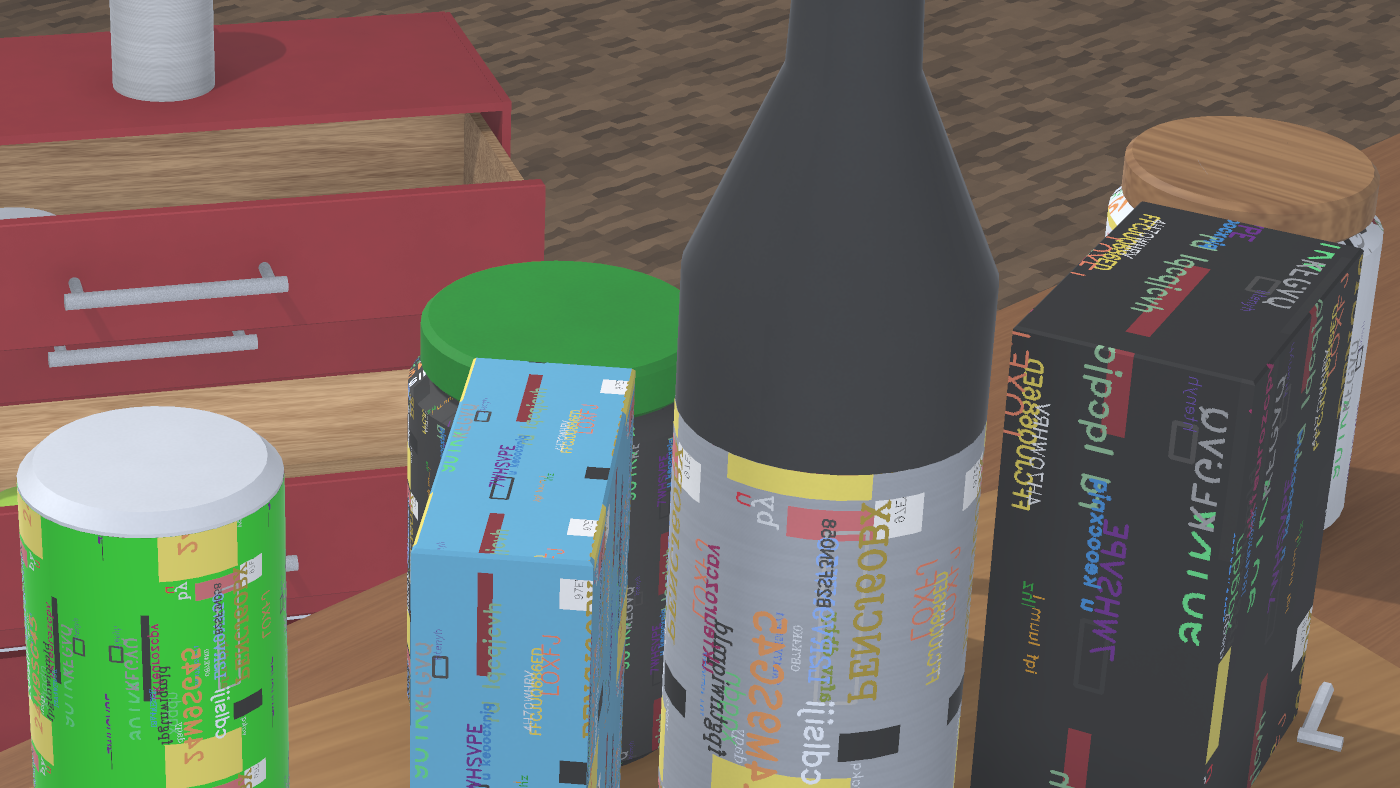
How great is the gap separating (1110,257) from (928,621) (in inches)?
5.61

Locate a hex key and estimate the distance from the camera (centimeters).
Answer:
(1314, 721), 94.3 centimeters

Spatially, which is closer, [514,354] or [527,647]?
[527,647]

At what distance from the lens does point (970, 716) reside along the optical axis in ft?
3.10

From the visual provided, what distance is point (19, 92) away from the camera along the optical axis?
7.616 feet

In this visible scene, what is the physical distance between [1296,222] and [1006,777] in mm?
213

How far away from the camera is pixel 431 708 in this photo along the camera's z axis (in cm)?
67.0

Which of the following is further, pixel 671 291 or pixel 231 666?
pixel 671 291

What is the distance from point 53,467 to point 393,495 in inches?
58.14

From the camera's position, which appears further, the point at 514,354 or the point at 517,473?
the point at 514,354

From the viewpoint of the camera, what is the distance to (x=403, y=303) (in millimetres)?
2237

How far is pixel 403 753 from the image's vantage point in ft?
3.00

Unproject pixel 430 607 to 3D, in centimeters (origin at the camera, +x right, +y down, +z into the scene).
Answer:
(-5.5, 4.4, 65.9)

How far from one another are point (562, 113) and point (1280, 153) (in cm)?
275.2

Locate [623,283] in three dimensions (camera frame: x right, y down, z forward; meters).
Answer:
(-0.021, -0.031, 0.906)

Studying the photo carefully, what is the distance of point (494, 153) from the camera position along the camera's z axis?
2326 mm

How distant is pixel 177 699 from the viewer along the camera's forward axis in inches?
31.49

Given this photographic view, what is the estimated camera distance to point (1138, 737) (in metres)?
0.86
